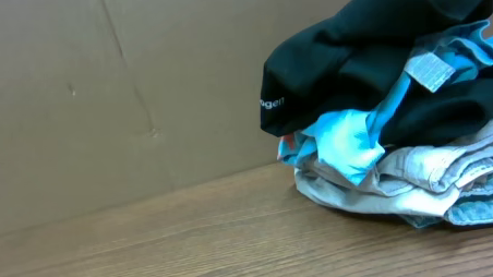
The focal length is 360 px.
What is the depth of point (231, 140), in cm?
60.3
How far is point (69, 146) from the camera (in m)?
0.619
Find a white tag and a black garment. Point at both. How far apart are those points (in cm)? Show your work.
White tag: pixel (431, 72), depth ≈ 34.8 cm
Black garment: pixel (332, 70), depth ≈ 35.5 cm
Difference in the image plane ≈ 9.7 cm
Depth difference = 35.5 - 34.8 = 0.7 cm
Distance = sqrt(difference in the image plane^2 + depth difference^2) = sqrt(9.7^2 + 0.7^2) = 9.7 cm
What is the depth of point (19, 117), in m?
0.594
